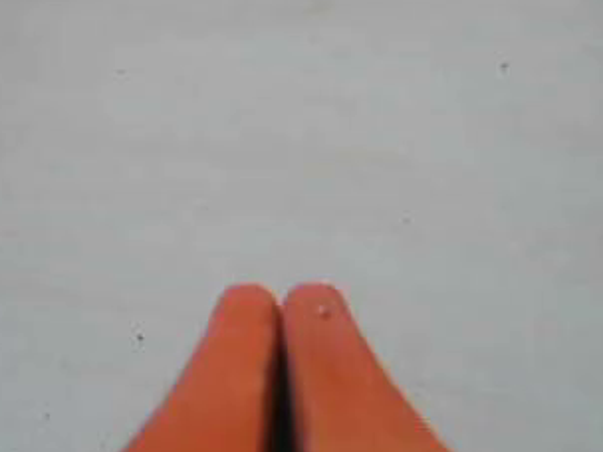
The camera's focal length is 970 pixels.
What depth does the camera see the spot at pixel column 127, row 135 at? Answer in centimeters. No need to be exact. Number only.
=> 40
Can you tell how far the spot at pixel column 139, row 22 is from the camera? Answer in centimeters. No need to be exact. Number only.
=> 46
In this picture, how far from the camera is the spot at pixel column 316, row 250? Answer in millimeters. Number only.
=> 363
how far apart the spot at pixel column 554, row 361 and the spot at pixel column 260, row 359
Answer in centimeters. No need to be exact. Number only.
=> 26
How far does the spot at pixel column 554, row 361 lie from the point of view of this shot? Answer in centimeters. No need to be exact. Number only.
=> 34
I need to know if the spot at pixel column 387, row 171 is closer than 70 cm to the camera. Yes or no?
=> Yes.
